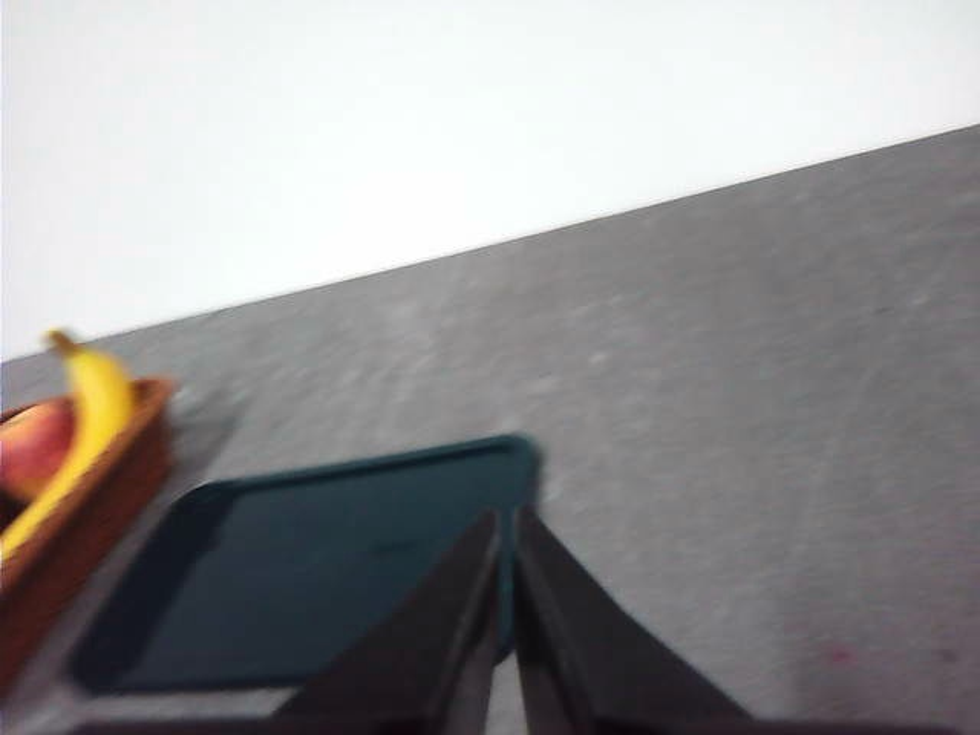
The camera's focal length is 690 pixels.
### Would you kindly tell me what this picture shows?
It shows a dark gripper above a grey surface with an empty dark teal tray, and a brown container holding a banana and a reddish round fruit at the left, against a plain white background.

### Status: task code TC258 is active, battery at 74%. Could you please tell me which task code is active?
It is TC258.

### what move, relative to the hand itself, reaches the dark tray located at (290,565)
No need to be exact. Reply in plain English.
5 in to the left, 7 in down and 9 in forward in the hand's frame.

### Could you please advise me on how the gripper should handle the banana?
Please grip it gently around the middle with light, even pressure so that it doesn't bruise.

